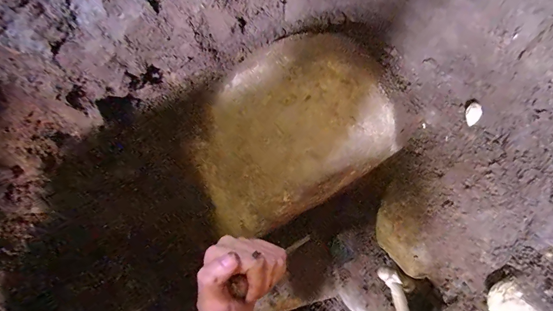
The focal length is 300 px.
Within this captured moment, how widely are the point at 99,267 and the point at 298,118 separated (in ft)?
1.259

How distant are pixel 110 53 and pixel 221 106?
0.478ft

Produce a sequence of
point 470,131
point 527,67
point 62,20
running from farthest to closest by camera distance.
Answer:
point 470,131
point 62,20
point 527,67

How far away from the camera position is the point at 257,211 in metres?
0.412

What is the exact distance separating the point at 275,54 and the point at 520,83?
0.300 meters

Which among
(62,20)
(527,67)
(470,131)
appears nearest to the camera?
(527,67)

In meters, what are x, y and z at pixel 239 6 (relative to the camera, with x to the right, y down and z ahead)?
(-0.047, -0.197, 0.400)

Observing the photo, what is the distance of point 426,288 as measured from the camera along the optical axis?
1.469 feet

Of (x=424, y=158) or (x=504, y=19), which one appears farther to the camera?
(x=424, y=158)

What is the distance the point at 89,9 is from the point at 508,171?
534 mm

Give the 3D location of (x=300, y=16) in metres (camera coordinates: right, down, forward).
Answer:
(0.038, -0.208, 0.445)

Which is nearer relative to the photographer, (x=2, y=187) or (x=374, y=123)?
(x=374, y=123)

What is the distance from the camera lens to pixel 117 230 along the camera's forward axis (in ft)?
1.649

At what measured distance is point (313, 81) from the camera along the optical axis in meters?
0.342

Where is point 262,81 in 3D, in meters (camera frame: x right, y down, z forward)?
(-0.016, -0.093, 0.382)

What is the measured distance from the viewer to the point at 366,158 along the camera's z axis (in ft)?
1.161

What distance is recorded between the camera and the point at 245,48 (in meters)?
0.479

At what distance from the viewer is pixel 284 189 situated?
376mm

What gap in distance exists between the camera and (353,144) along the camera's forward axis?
1.099 feet

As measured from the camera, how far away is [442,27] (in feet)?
1.233

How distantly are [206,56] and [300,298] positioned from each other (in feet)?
1.284

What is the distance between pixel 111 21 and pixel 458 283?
0.539 meters

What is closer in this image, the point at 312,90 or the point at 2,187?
the point at 312,90
